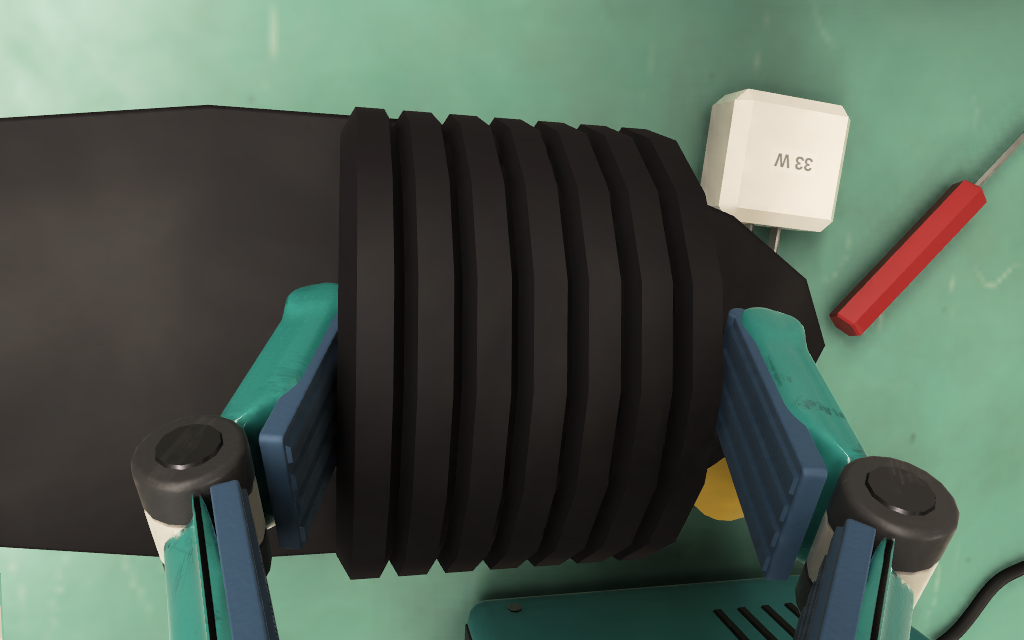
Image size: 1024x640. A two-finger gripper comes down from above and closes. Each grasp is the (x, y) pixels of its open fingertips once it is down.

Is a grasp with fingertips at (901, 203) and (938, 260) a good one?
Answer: Yes

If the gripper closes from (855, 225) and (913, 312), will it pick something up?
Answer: Yes

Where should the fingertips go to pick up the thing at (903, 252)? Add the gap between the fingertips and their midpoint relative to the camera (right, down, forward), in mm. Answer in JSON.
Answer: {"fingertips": [[876, 227], [918, 283]], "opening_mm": 36, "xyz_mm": [174, -29, 322]}

